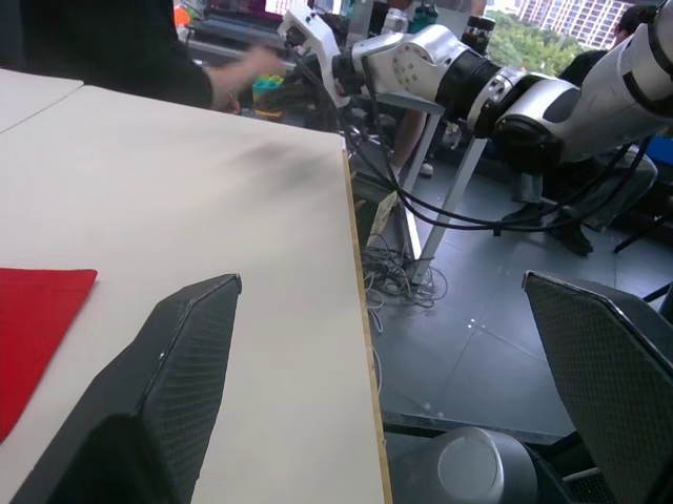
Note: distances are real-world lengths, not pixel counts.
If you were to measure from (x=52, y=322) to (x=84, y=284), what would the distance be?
0.037 meters

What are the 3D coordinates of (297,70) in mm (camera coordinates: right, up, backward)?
(-48, 218, -497)

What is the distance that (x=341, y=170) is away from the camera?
1.717 feet

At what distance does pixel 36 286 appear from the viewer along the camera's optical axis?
267 mm

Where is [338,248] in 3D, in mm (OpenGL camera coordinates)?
(1, 3, -384)

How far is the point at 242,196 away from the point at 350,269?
14.7 cm

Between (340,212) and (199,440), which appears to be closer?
(199,440)

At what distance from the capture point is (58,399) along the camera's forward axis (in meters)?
0.212

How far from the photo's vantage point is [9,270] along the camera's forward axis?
276 millimetres

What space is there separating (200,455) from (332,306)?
9.73 inches

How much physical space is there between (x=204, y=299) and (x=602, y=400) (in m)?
0.074

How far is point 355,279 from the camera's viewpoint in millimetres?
350

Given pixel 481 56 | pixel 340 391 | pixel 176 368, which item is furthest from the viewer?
pixel 481 56

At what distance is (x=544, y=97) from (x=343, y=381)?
299mm

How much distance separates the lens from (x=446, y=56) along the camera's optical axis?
0.399 metres

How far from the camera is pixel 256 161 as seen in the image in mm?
502

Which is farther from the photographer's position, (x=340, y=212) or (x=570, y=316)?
(x=340, y=212)

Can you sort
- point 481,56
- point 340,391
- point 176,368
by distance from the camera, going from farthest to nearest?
point 481,56, point 340,391, point 176,368

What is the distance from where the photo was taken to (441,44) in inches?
15.75

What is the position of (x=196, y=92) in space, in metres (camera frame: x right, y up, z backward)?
(-0.285, 0.320, -0.831)

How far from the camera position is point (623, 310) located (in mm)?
70

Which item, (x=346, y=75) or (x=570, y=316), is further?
(x=346, y=75)
